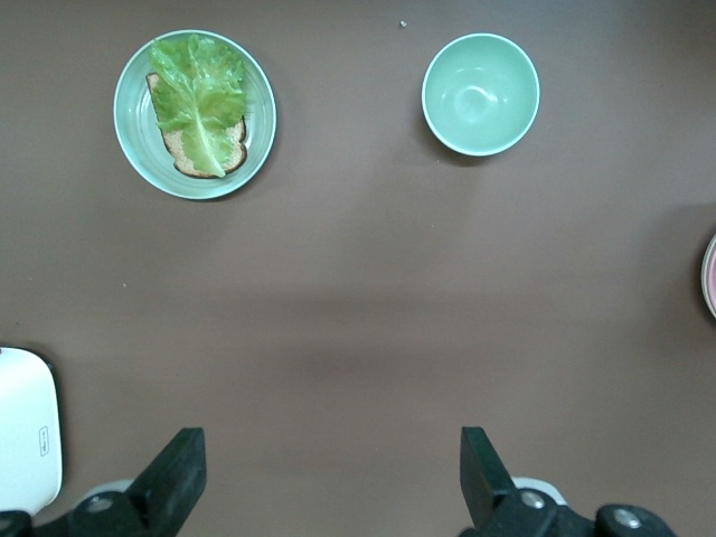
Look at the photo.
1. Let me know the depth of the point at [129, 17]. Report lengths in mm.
I'd say 534mm.
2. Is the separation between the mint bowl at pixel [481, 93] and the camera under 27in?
yes
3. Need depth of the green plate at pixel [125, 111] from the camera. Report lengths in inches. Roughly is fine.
I'd say 21in.
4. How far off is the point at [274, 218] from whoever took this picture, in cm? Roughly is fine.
The depth is 56cm.
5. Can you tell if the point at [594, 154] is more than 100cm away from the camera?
no
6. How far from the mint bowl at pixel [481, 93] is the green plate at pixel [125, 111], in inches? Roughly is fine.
Roughly 17in.
